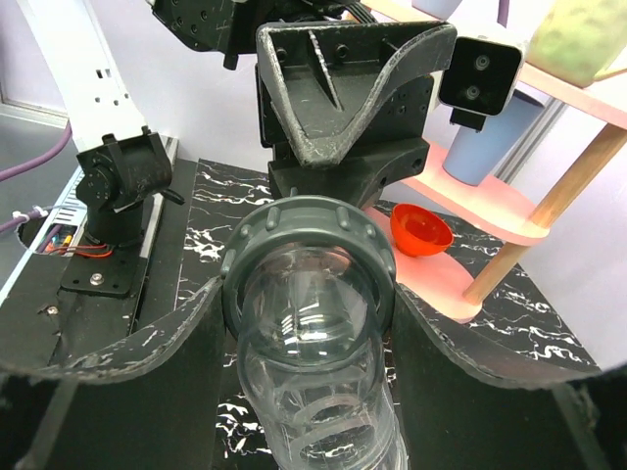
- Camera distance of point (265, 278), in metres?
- 0.124 m
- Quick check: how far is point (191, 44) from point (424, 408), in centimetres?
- 28.7 cm
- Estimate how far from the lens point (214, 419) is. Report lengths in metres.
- 0.127 m
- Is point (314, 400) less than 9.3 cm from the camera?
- No
